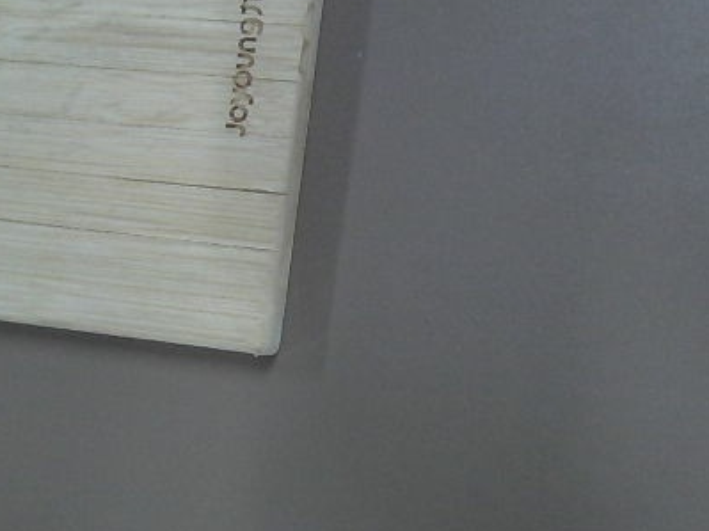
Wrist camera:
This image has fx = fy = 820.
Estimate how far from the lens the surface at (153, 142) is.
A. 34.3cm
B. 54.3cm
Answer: A.
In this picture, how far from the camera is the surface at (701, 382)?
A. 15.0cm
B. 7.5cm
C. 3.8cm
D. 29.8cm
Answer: D.
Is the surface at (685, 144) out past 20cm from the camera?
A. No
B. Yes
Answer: B.
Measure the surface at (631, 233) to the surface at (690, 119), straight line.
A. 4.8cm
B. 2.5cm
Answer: A.
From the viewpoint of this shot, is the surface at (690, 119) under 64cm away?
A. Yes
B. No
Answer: A.
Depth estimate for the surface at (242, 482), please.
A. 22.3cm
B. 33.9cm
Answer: B.
